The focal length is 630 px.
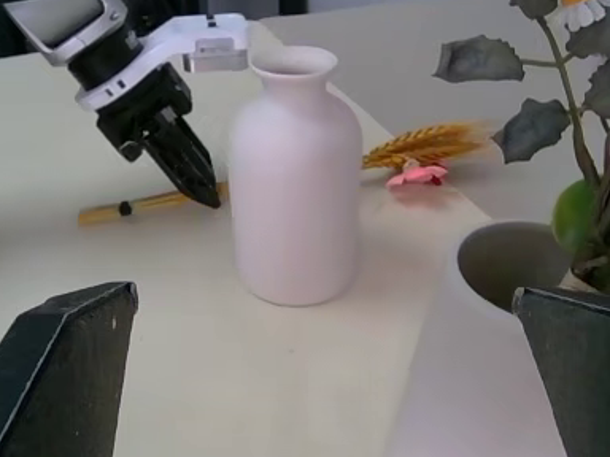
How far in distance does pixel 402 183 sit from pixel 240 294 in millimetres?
153

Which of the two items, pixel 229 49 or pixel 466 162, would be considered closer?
pixel 229 49

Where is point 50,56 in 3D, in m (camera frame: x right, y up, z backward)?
(-0.153, 0.104, -0.371)

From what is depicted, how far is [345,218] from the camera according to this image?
0.35 m

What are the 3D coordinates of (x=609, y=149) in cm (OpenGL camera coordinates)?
(8.5, 2.2, -17.9)

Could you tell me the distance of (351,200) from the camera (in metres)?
0.35

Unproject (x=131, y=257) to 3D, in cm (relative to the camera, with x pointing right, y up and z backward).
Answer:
(-11.6, -2.0, -41.5)

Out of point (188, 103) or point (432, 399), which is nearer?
point (432, 399)

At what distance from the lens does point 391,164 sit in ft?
1.55

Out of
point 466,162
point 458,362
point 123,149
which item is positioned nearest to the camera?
point 458,362

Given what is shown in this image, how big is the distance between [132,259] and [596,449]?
1.197 ft

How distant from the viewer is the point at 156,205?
1.525 ft

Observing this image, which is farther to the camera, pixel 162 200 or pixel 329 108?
pixel 162 200

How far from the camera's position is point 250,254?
358 millimetres

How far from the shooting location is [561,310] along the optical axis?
9.1 centimetres

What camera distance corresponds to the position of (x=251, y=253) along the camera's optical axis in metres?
0.36

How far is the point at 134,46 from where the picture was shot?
38.4 cm

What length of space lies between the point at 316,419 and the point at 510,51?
20.1 centimetres

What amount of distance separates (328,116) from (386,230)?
14.0 cm

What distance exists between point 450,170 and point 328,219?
0.657 feet

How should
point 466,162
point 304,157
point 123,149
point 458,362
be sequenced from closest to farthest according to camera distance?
point 458,362 < point 304,157 < point 123,149 < point 466,162

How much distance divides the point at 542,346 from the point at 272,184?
0.785ft

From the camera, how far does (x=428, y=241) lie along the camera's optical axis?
1.421 feet
